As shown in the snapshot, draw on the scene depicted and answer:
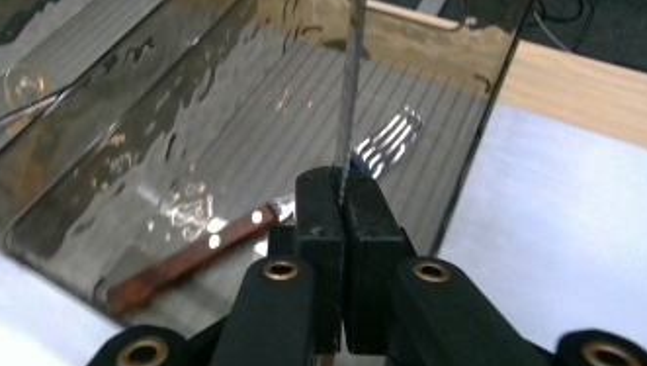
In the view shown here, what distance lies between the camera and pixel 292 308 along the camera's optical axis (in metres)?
0.062

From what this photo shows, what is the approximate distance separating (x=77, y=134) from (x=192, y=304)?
0.111 m

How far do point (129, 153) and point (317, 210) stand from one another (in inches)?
6.05

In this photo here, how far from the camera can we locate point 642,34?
1.314 metres

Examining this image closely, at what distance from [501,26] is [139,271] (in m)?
0.264

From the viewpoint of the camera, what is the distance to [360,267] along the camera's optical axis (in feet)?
0.263

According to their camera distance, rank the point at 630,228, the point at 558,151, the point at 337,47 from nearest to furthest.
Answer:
the point at 630,228, the point at 558,151, the point at 337,47

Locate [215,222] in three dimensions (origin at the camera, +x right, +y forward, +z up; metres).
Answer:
(-0.064, 0.247, -0.023)

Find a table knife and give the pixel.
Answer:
(352, 53)

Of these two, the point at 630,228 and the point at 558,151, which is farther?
the point at 558,151

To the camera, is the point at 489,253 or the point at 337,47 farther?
the point at 337,47

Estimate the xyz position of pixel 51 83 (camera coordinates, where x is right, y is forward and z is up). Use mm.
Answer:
(-209, 306, 77)

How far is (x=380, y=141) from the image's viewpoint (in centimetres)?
27.7

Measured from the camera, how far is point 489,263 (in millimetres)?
237

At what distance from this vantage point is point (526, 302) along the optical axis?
0.744 ft

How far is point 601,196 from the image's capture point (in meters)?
0.258

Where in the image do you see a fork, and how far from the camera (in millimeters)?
[384,145], 275 millimeters

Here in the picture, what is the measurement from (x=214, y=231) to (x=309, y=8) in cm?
18.6

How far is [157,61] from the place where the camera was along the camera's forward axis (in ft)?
0.835
